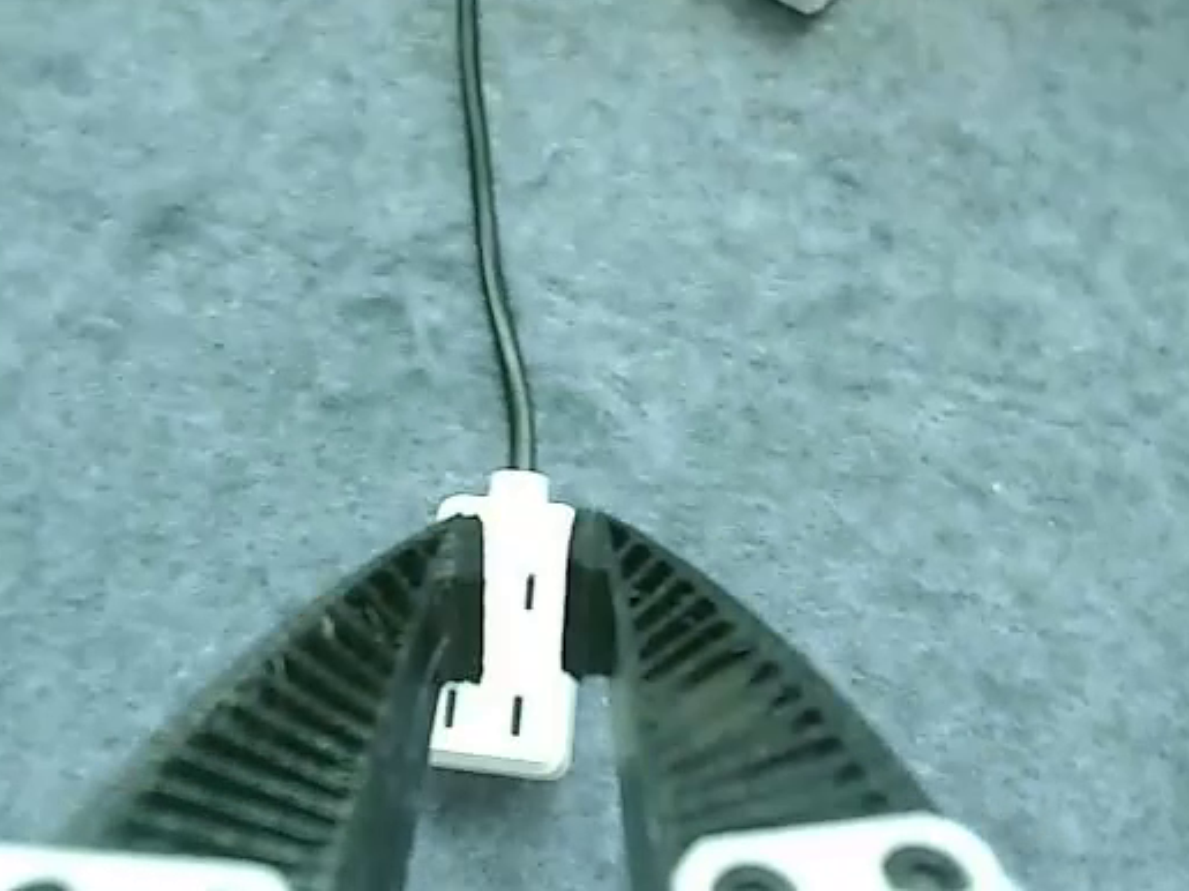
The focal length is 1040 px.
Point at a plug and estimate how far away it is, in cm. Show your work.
Location: (504, 723)
Edges: (501, 773), (511, 471)
Size in pixels = √((511 - 501)² + (773 - 471)²) = 302 px
Actual size ≈ 5.2 cm
Distance from the camera = focal length × actual size / size in pixels = 1040 × 5.2 / 302 = 17.9 cm
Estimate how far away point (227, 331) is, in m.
0.224
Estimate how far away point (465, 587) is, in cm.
10.2
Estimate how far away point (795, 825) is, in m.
0.080
